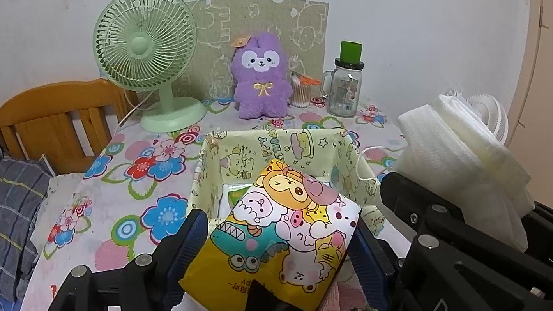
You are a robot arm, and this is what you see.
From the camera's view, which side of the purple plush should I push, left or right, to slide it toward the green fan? Right
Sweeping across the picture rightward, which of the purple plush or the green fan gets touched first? The green fan
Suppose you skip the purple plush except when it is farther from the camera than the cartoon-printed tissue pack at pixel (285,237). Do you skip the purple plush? No
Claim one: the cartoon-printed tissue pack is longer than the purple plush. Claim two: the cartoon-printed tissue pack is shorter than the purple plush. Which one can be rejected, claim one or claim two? Claim one
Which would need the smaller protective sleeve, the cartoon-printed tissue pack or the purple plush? The cartoon-printed tissue pack
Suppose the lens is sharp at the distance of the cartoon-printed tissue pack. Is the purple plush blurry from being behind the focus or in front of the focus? Behind the focus
